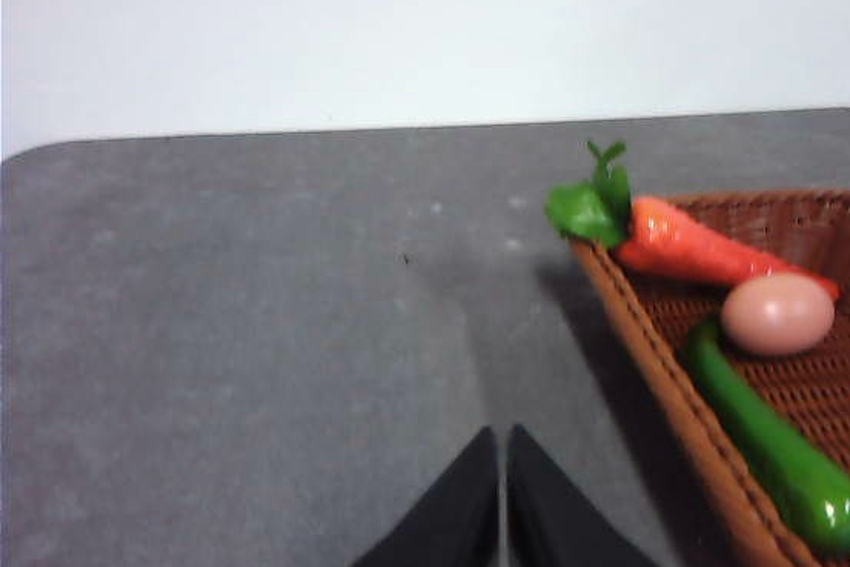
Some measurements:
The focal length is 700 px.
Let me know whether the egg exceeds 4 cm in width. Answer: yes
I'd like to know the distance between the green pepper at (821, 503) and the carrot at (650, 237). Answer: 17.1 cm
Depth comparison between the green pepper and the carrot at (650, 237): which is farther? Answer: the carrot
